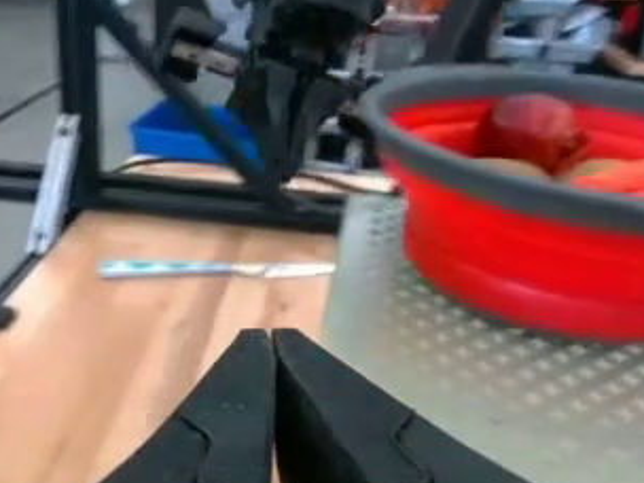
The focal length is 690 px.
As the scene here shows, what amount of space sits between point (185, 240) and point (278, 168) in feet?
0.838

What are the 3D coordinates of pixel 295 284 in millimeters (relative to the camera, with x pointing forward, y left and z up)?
(629, 27, -40)

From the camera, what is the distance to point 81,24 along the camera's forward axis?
0.636 metres

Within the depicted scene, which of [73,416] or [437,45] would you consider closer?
[73,416]

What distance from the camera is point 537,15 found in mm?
2157

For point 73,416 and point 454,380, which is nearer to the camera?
point 454,380

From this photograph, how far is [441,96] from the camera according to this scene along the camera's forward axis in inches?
15.29

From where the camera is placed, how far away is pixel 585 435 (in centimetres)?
25.4

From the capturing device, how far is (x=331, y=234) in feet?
2.399

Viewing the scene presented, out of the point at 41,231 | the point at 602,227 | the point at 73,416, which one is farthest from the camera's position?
the point at 41,231

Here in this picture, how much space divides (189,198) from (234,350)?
66.8cm

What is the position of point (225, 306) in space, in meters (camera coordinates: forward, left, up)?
(0.581, 0.084, -0.055)

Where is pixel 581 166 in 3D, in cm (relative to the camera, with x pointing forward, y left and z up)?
(36.4, -12.5, 3.7)

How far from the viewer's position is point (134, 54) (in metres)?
0.648

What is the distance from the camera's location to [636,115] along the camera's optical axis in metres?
0.392

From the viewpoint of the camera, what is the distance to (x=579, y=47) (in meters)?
2.152

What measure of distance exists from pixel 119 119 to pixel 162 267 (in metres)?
2.940

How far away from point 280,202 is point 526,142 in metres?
0.384

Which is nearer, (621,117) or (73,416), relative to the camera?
(621,117)

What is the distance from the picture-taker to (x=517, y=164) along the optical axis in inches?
13.76

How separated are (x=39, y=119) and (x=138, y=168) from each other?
9.780ft

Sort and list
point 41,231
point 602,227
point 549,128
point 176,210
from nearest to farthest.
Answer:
point 602,227
point 549,128
point 41,231
point 176,210

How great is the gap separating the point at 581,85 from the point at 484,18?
0.296 metres
